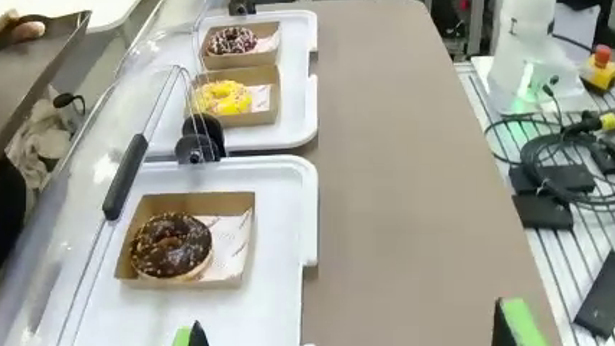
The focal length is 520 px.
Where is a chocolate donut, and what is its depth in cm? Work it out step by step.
Position in the image: (170, 245)
Endpoints: (128, 245), (211, 245)
Size in pixels = 211 - 128 = 83 px
Physical size ≈ 9.3 cm
Depth = focal length · physical size / size in pixels = 520 · 9.3 / 83 = 58.3 cm
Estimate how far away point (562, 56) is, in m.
0.97
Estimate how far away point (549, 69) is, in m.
0.97
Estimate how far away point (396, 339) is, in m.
0.48
